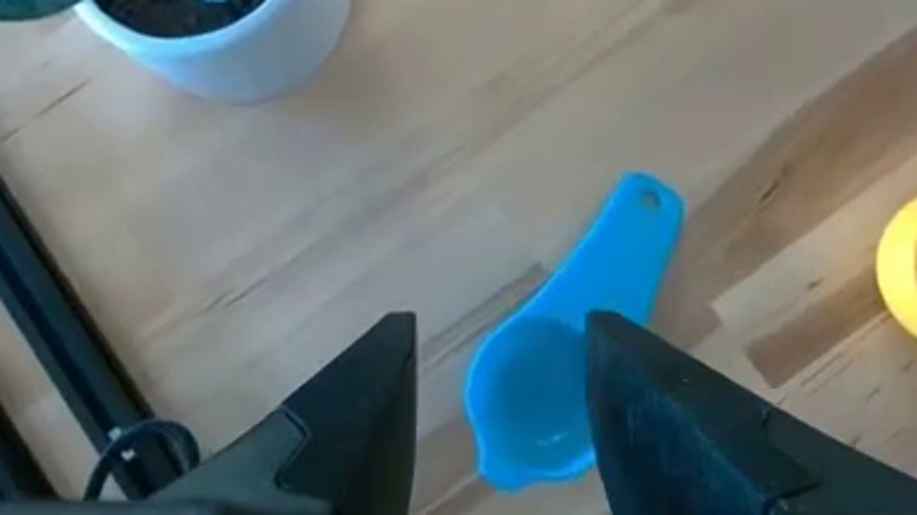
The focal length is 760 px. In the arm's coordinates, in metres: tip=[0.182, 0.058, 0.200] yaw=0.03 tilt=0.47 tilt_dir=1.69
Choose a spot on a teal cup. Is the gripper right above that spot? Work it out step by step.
Teal cup: pixel (557, 382)
Going straight down, the gripper lands at: (489, 324)
Offset right in the image ≈ 0.026 m
Offset up in the image ≈ -0.022 m
Image right, in the arm's axes = (cos(yaw), sin(yaw)) = (cos(0.03), sin(0.03)) = (1.000, 0.030)
Image up, in the arm's axes = (-sin(yaw), cos(yaw)) = (-0.030, 1.000)
Move = offset right × image right + offset up × image up = 0.026 × (1.000, 0.030) + (-0.022) × (-0.030, 1.000) = (0.027, -0.021) m
Target = tip + move = (0.182, 0.058) + (0.027, -0.021) = (0.209, 0.037) m
Length of the move = √(0.027² + (-0.021)²) = 0.034 m
Lined up (within 0.02 m)? 0.034 ≥ 0.02, so no
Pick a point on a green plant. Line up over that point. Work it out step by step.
Green plant: pixel (207, 22)
Going straight down, the gripper lands at: (489, 324)
Offset right in the image ≈ -0.100 m
Offset up in the image ≈ 0.107 m
Image right, in the arm's axes = (cos(yaw), sin(yaw)) = (cos(0.03), sin(0.03)) = (1.000, 0.030)
Image up, in the arm's axes = (-sin(yaw), cos(yaw)) = (-0.030, 1.000)
Move = offset right × image right + offset up × image up = -0.100 × (1.000, 0.030) + 0.107 × (-0.030, 1.000) = (-0.103, 0.104) m
Target = tip + move = (0.182, 0.058) + (-0.103, 0.104) = (0.079, 0.162) m
Length of the move = √((-0.103)² + 0.104²) = 0.146 m
Lined up before moving (within 0.02 m)? 0.146 ≥ 0.02, so no
